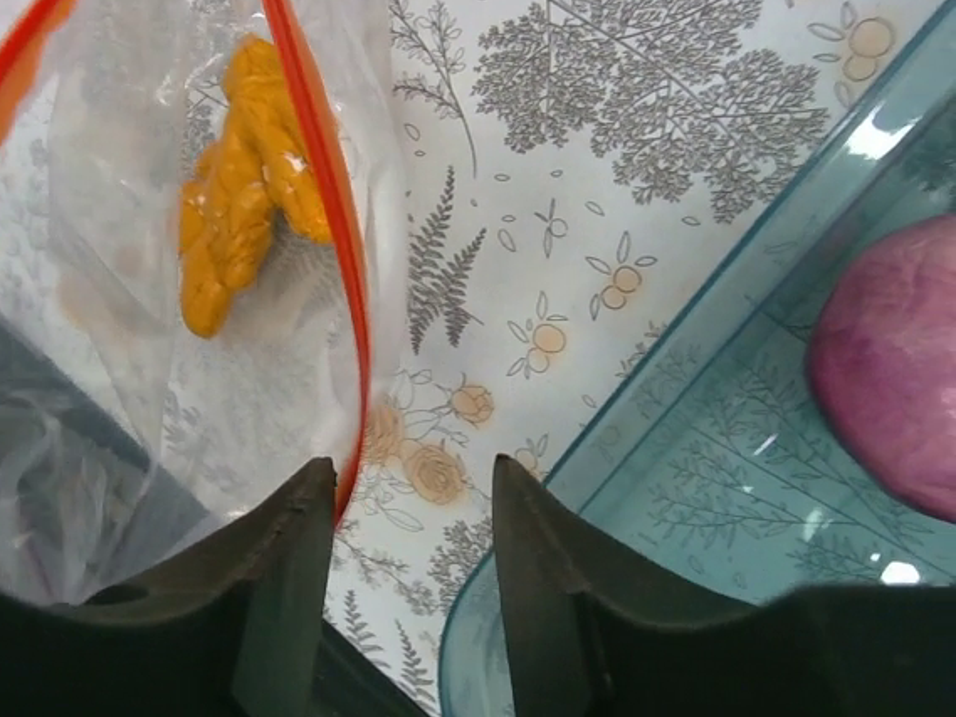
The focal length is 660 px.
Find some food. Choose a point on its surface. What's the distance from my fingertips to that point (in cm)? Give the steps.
Where the fingertips would meet: at (412, 473), depth ~ 14.9 cm
Food: at (882, 343), depth ~ 15.1 cm
Forward = object depth - fingertip depth = 15.1 - 14.9 = 0.2 cm
Right of the fingertips ~ 10.9 cm
Down from the fingertips ~ -3.0 cm
Straight-line distance = sqrt(forward**2 + right**2 + down**2) = sqrt(0.2**2 + 10.9**2 + (-3.0)**2) = 11.3 cm
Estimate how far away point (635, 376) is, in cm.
24.1
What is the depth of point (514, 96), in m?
0.241
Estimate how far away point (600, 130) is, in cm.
22.9
